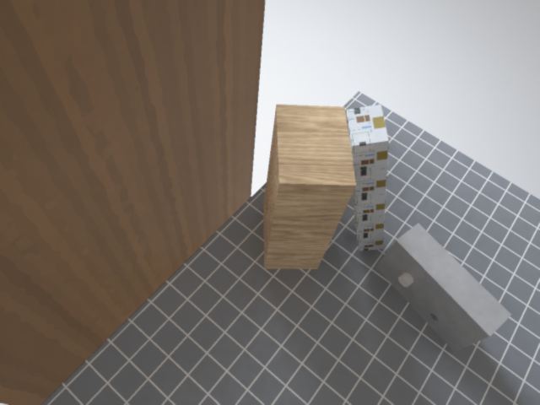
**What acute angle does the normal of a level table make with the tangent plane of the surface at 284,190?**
0 deg.

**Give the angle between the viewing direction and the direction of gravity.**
31 deg.

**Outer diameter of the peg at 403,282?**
0.015 m.

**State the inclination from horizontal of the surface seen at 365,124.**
16 deg.

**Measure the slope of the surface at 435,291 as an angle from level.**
90 deg.

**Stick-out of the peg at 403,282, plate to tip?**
0.010 m.

